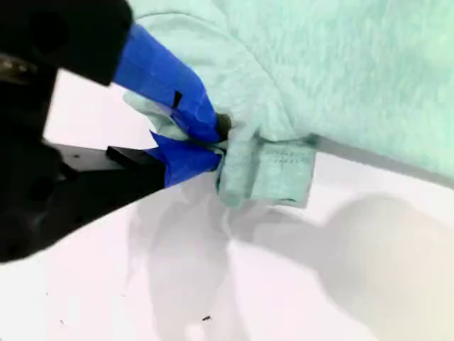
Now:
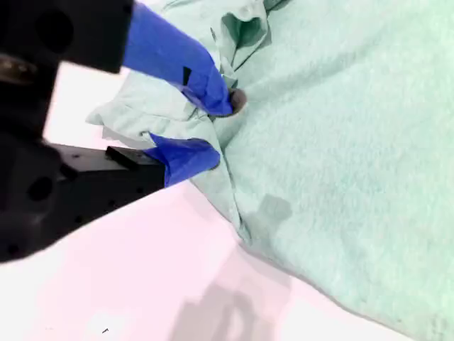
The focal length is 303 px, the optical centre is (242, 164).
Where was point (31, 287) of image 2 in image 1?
[97, 245]
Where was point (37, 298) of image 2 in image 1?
[109, 260]
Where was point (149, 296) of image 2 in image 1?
[297, 307]
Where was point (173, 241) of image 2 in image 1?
[334, 227]
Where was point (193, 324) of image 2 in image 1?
out of view
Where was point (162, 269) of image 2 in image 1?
[316, 271]
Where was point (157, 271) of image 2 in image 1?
[307, 272]
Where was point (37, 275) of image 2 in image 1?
[100, 231]
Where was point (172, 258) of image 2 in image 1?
[336, 256]
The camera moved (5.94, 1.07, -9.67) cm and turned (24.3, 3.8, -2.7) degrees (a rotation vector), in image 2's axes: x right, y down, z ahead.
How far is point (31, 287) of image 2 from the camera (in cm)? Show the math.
Match in image 1: (97, 245)
Lens distortion: too large to triangulate
Depth by eye ≈ 22.5 cm
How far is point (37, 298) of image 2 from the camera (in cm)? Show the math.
Match in image 1: (109, 260)
Lens distortion: too large to triangulate
Depth by eye ≈ 21.8 cm
